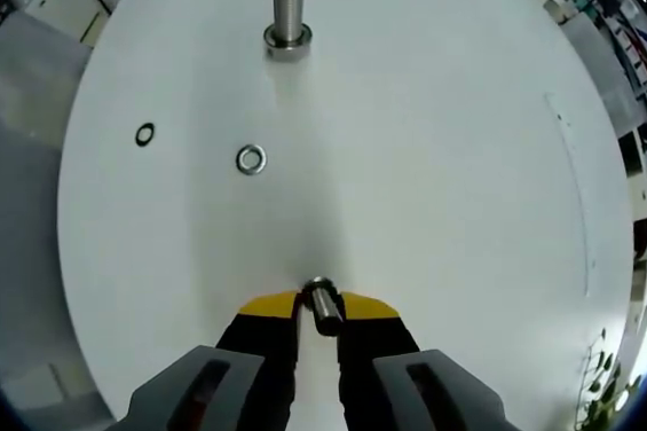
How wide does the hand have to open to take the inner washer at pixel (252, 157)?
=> 1.9 cm
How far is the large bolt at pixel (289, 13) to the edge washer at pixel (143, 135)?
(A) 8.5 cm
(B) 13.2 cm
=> B
